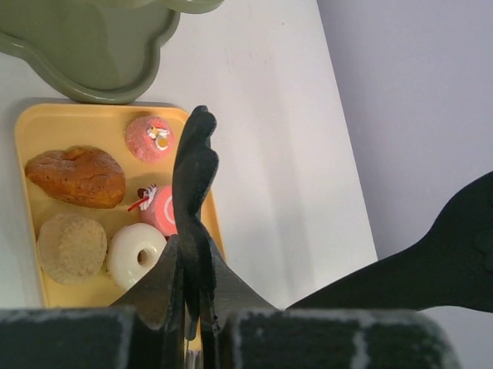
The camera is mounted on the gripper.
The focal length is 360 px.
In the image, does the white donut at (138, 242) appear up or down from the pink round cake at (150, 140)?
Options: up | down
down
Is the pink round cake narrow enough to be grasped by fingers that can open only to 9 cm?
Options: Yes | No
Yes
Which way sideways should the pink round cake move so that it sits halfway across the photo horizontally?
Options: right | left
right
